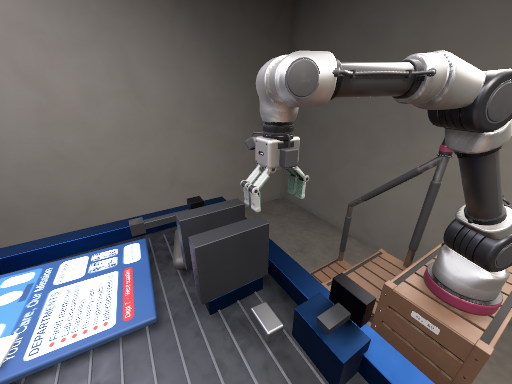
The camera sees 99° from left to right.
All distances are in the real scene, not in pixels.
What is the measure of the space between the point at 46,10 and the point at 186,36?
979 mm

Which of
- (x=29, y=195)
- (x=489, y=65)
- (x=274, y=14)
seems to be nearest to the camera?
(x=489, y=65)

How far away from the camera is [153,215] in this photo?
1.132m

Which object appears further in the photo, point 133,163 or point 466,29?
point 133,163

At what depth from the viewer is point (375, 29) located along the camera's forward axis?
180.9cm

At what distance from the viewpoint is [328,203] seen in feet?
8.684

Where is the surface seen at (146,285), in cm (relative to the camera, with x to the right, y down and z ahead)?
(-38.1, 32.5, 75.7)

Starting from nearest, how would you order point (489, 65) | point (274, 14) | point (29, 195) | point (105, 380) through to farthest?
point (105, 380)
point (489, 65)
point (29, 195)
point (274, 14)

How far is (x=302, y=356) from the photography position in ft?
1.879

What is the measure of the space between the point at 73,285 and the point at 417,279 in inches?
46.56

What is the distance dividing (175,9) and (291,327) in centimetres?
251.1

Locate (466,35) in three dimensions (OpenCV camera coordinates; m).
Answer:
(1.328, -0.987, 1.373)

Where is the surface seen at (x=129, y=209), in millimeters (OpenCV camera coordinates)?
(-1323, 183, 2276)

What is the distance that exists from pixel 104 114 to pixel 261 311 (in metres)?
2.106

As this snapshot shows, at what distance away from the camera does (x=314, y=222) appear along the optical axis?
8.887ft

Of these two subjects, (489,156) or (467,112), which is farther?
(489,156)

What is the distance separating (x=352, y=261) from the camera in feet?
6.767

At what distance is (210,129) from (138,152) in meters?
0.777

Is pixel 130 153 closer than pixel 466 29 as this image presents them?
No

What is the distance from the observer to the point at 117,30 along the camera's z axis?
1765 millimetres

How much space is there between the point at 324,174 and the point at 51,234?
2.827 metres

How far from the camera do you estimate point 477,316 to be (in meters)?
0.613

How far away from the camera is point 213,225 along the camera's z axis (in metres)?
0.770
